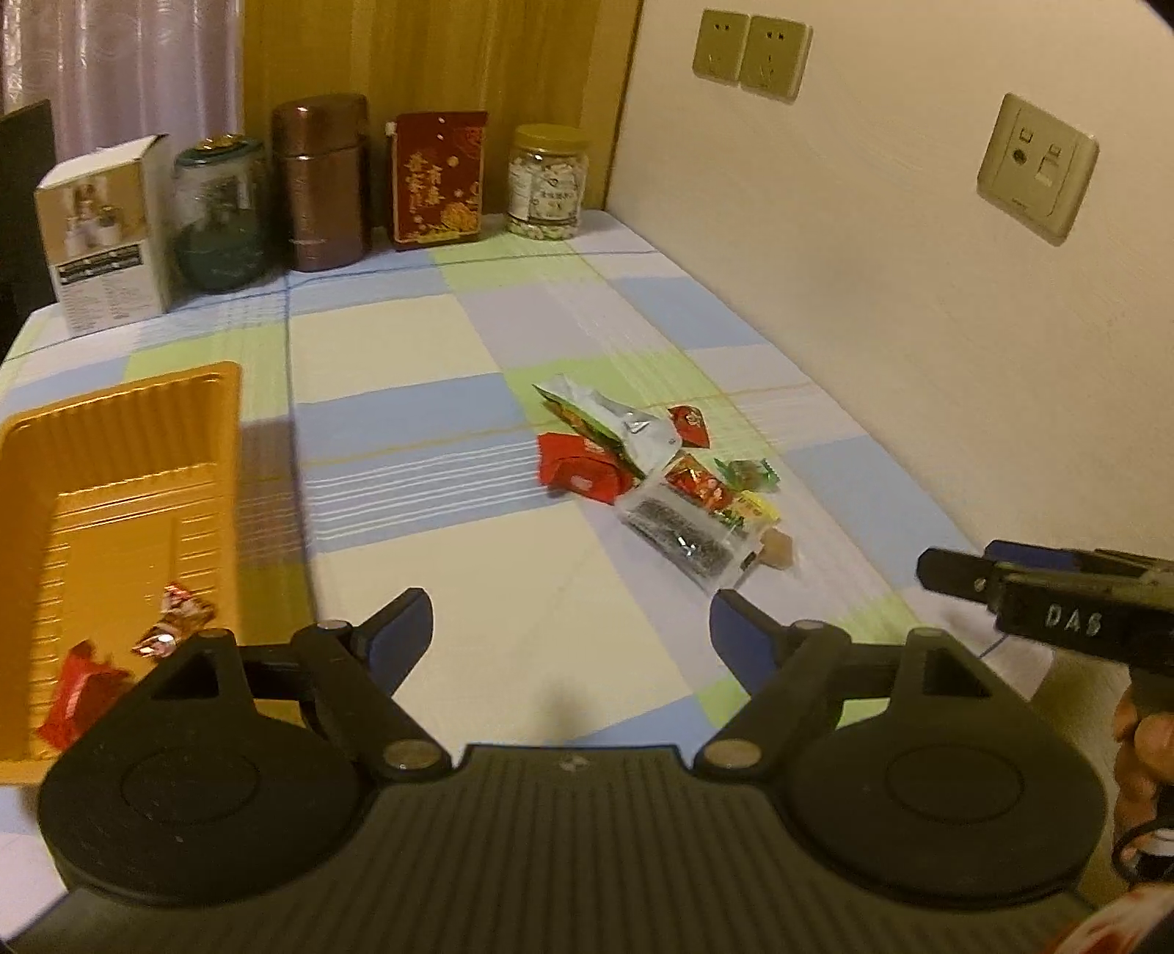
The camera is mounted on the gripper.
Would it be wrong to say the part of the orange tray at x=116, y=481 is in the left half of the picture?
no
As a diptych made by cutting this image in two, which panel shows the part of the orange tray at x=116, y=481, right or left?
left
